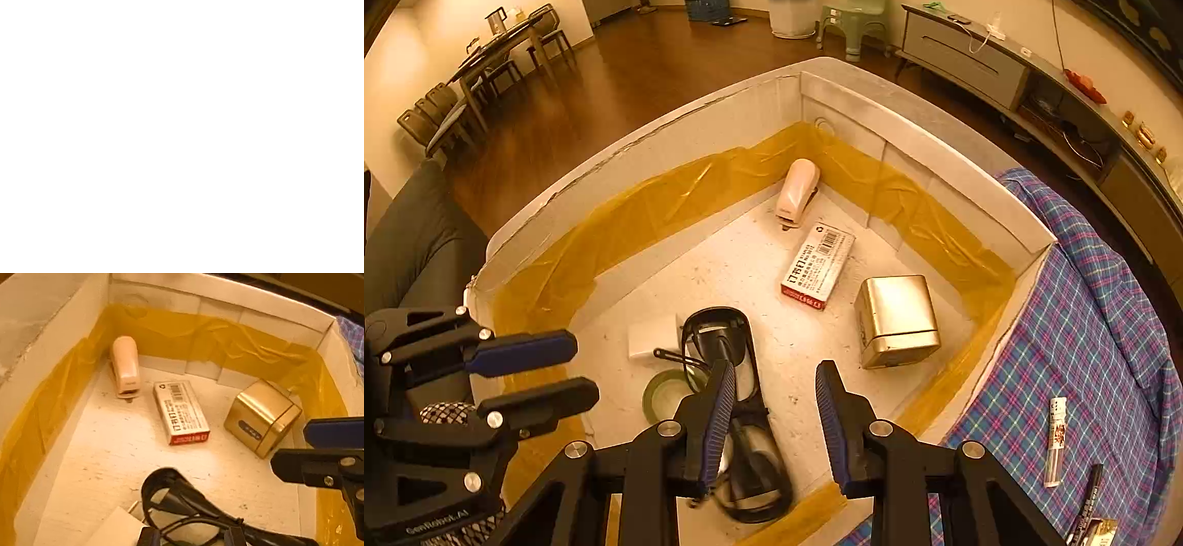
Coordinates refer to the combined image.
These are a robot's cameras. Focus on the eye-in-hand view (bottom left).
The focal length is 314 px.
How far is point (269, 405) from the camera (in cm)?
26.8
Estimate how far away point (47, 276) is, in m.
0.44
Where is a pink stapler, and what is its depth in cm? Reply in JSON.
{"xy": [125, 366], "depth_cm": 28.2}
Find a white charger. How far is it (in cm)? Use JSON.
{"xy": [114, 539], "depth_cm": 20.3}
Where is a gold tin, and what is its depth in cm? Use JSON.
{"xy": [261, 420], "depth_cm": 26.3}
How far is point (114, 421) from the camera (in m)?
0.28
